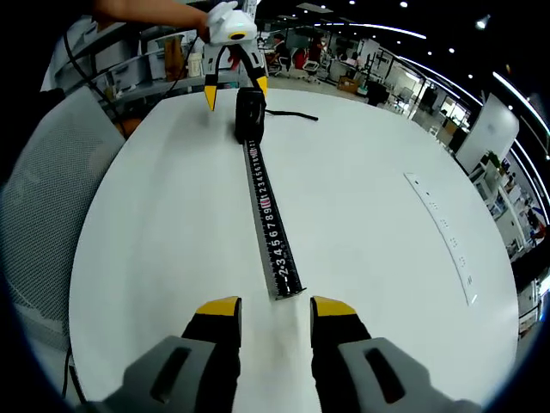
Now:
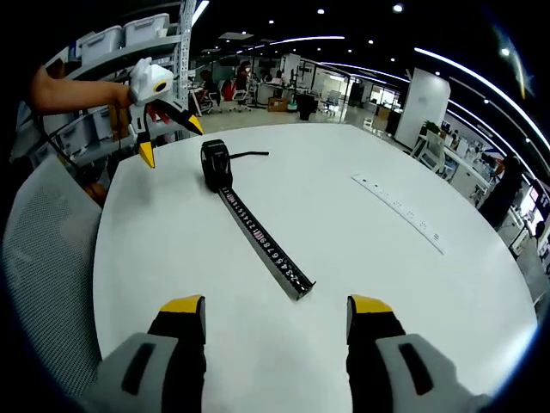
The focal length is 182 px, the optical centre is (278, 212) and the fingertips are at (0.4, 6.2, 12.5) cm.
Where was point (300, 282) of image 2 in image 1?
[289, 280]
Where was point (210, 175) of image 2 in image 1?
[240, 123]
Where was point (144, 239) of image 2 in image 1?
[150, 178]
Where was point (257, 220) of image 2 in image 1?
[269, 185]
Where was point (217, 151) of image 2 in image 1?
[253, 98]
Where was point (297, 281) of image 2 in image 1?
[286, 277]
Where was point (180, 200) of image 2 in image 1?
[203, 145]
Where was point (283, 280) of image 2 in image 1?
[268, 269]
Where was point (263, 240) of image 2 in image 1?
[268, 210]
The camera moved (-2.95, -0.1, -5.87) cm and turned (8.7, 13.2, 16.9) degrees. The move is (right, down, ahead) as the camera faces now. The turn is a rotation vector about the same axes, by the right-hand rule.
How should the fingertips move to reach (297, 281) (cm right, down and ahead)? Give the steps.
Same point in image 1: (286, 277)
Lens distortion: small
Without the rotation = (286, 277) rotated by (-8.7, -13.2, -16.9) degrees = (268, 311)
Shift in y = 311 - 281 = 30 px
Pixels from centre = 311 - 212 = 99 px
Depth = (focal length * move down - pixels from centre * move ahead) / shift = (182 * (-0.1) - 99 * (-5.87)) / 30 = (-18.2 - (-581.13)) / 30 = 562.93 / 30 = 18.8 cm
Right of the camera: about 2.1 cm
Down from the camera: about 7.6 cm
Offset = (right, down, depth) - fingertips = (2.1, 7.6, 18.8) - (0.4, 6.2, 12.5) = (1.7, 1.4, 6.3) cm
Between the fingers? no
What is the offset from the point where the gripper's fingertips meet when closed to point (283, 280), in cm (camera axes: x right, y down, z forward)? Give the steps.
Same point in image 1: (268, 269)
Lens distortion: small
Without the rotation = (268, 269) rotated by (-8.7, -13.2, -16.9) degrees = (247, 310)
Shift in x = 247 - 283 = -36 px
Pixels from centre = 247 - 278 = -31 px
Depth = (focal length * move right - pixels from centre * move ahead) / shift = (182 * (-2.95) - (-31) * (-5.87)) / (-36) = (-536.9 - 181.97) / (-36) = -718.87 / (-36) = 20.0 cm
Right of the camera: about 0.6 cm
Down from the camera: about 7.8 cm
Offset = (right, down, depth) - fingertips = (0.6, 7.8, 20.0) - (0.4, 6.2, 12.5) = (0.2, 1.6, 7.5) cm
Between the fingers? no
